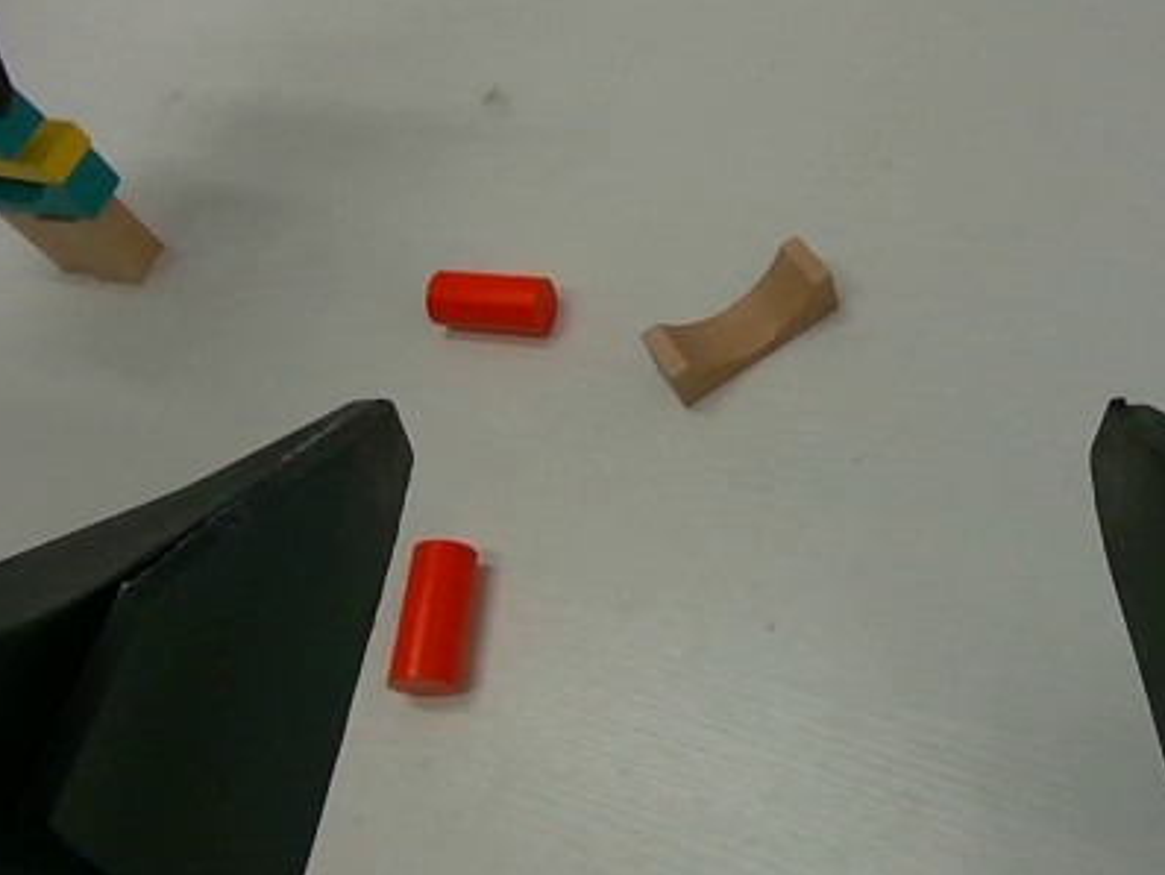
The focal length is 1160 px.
Which way, left or right, should the red cylinder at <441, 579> be dragged across the image to reach the small teal block at <89, 189>?
left
Is the width of the red cylinder shorter than 6 centimeters? Return a boolean.
True
